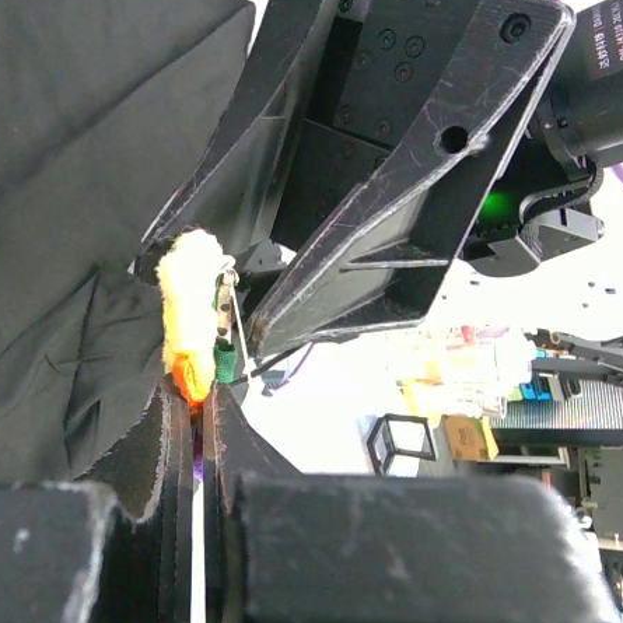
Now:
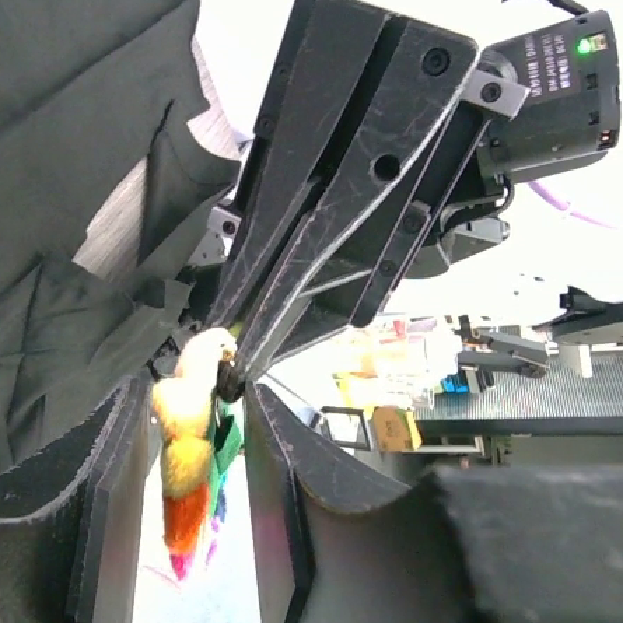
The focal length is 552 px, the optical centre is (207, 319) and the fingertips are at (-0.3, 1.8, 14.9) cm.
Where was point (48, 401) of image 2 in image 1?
[103, 406]
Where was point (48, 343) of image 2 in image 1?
[103, 351]
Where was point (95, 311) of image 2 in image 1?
[149, 320]
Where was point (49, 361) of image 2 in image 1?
[104, 368]
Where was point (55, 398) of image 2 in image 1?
[110, 403]
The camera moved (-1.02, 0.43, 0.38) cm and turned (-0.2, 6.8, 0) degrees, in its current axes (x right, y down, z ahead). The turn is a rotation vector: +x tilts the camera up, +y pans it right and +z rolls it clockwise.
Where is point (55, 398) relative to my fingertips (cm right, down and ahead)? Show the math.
Match in image 1: (110, 403)
Lens distortion: small
Without the rotation = (110, 403) rotated by (0.2, -6.8, 0) degrees = (41, 403)
Disparity in x = 41 − 55 = -14 px
Pixels from centre = 41 − 207 = -166 px
Depth = (focal length × move right − pixels from centre × move ahead) / disparity = (552 × (-1.02) − (-166) × 0.38) / (-14) = (-563.04 − (-63.08)) / (-14) = -499.96 / (-14) = 35.7 cm
Right of the camera = (x − centre x) × depth / focal length = (55 − 207) × 35.7 / 552 = -9.8 cm
Down from the camera = (y − centre y) × depth / focal length = (398 − 319) × 35.7 / 552 = 5.1 cm
Offset = (right, down, depth) − fingertips = (-9.8, 5.1, 35.7) − (-0.3, 1.8, 14.9) = (-9.5, 3.3, 20.8) cm
If I closed now, would that point be between the fingertips? no
